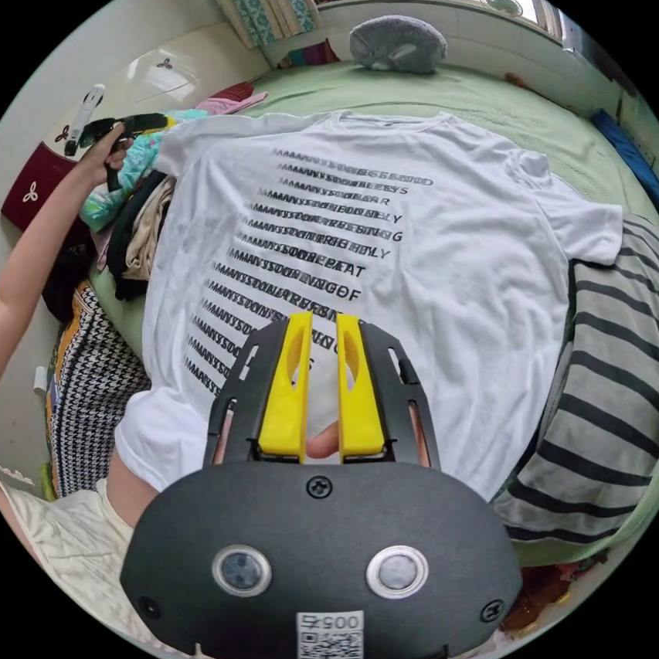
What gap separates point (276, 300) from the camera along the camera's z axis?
237 millimetres

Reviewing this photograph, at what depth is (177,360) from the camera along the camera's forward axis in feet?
0.881

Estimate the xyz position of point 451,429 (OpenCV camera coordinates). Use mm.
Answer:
(101, 83, 150)

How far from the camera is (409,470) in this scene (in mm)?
49

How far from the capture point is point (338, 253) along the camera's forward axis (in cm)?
23.2

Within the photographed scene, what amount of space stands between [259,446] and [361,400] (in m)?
0.038

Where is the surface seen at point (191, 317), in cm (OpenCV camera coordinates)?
(-19.9, -1.6, 27.4)

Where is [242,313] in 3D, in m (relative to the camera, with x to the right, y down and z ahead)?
(-0.105, -0.019, 0.245)

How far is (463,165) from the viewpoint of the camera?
22.2 cm

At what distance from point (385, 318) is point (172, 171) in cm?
47.9

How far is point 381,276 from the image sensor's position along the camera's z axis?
0.688ft

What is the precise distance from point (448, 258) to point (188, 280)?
35.8 centimetres

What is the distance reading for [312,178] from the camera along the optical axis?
0.279 metres

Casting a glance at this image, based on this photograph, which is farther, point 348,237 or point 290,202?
point 290,202

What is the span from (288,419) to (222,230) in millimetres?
319

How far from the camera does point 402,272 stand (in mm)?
204

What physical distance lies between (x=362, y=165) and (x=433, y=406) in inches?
12.86

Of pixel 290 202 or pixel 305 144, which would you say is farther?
pixel 305 144

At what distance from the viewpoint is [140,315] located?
1.086 feet

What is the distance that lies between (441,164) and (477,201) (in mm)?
89

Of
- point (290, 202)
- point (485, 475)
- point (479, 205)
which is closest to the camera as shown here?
point (485, 475)

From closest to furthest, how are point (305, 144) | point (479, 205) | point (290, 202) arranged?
point (479, 205)
point (290, 202)
point (305, 144)

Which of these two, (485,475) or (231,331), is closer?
(485,475)
